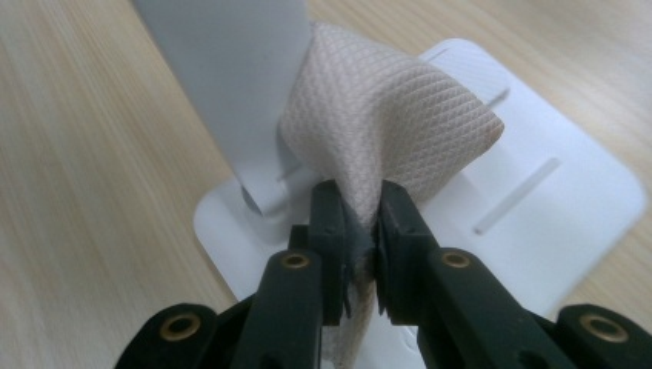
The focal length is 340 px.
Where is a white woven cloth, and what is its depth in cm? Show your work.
Location: (383, 120)
Edges: (318, 169), (424, 63)
Apparent size = √((424 - 318)² + (169 - 63)²) = 150 px
True size ≈ 4.2 cm
Depth = focal length × true size / apparent size = 340 × 4.2 / 150 = 9.5 cm
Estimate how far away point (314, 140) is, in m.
0.087
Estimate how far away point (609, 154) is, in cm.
15.4
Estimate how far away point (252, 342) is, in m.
0.049
